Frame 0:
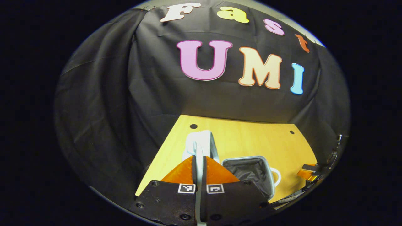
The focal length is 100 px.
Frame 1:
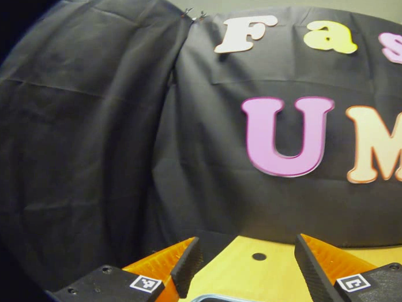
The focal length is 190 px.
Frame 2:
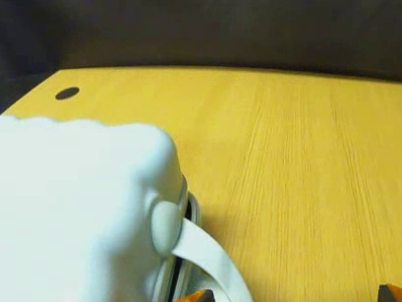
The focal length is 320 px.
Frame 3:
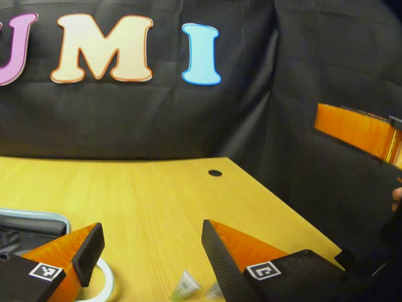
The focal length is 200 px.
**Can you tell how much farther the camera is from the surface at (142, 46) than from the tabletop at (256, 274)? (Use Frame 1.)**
Looks like 22.8cm.

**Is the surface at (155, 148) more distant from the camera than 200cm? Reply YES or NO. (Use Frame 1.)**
NO

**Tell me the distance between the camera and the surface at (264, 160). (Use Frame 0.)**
I'd say 33.9cm.

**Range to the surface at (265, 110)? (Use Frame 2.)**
About 48.1cm.

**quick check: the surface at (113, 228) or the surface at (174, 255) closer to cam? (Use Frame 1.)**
The nearer one is the surface at (174, 255).

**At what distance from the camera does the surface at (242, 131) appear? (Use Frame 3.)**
Depth: 85.6cm.

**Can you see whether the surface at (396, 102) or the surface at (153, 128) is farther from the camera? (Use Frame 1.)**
The farther one is the surface at (153, 128).

